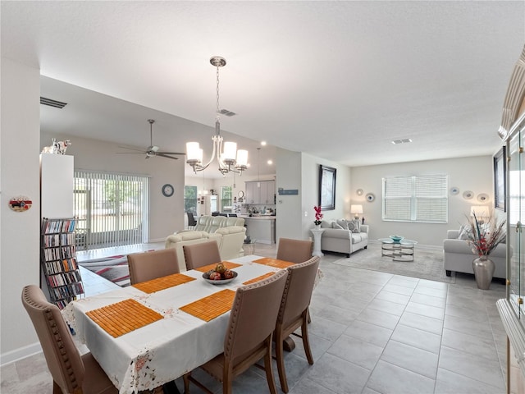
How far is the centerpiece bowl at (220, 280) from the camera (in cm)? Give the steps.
Edge pixels: (202, 277), (237, 275)
True size ≈ 29.0 cm
Size in pixels = √((237 − 202)² + (277 − 275)²) = 35 px
Focal length ≈ 250 px
Depth = focal length × true size / size in pixels = 250 × 29.0 / 35 = 207.1 cm
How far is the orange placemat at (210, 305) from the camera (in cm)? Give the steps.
Edge pixels: (185, 312), (235, 291)
True size ≈ 35.4 cm
Size in pixels = √((235 − 185)² + (312 − 291)²) = 54 px
Depth = focal length × true size / size in pixels = 250 × 35.4 / 54 = 163.9 cm
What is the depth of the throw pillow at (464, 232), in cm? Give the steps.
Edge pixels: (464, 225), (464, 240)
True size ≈ 29.8 cm
Size in pixels = 240 − 225 = 15 px
Depth = focal length × true size / size in pixels = 250 × 29.8 / 15 = 496.7 cm
